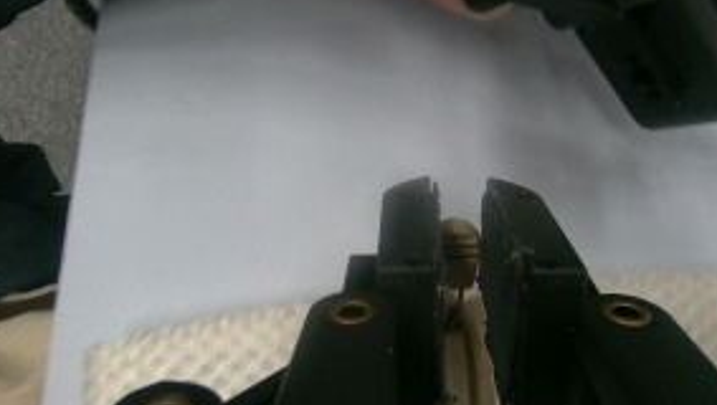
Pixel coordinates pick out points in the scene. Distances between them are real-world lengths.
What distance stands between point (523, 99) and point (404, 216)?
0.085m

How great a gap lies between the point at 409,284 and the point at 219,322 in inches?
2.87

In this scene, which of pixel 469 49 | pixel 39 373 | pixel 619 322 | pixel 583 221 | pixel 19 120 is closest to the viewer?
pixel 619 322

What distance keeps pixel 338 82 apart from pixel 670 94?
86 millimetres

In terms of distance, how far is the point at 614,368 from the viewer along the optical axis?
0.056 meters

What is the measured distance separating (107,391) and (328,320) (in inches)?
3.29

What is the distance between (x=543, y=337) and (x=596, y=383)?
0.010 metres

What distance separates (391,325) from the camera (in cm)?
6.6

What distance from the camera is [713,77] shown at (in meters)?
0.111

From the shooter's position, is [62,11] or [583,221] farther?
[62,11]

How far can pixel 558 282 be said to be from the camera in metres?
0.066

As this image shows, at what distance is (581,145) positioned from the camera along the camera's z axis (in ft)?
0.480

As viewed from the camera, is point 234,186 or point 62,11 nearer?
point 234,186

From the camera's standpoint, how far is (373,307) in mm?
70

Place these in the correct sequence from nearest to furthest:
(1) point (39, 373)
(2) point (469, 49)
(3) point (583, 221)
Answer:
(3) point (583, 221) < (2) point (469, 49) < (1) point (39, 373)

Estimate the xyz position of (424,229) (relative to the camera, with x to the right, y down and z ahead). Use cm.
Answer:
(1.0, 0.4, 7.9)

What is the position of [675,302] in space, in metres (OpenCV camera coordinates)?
(0.076, 0.024, 0.126)

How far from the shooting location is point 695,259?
5.23 inches

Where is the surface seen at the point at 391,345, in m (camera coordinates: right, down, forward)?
(0.004, 0.016, 0.063)

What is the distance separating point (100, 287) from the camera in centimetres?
14.2

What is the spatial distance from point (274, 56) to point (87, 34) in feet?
2.991

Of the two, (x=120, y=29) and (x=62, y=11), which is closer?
(x=120, y=29)

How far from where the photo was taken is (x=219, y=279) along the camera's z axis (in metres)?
0.140
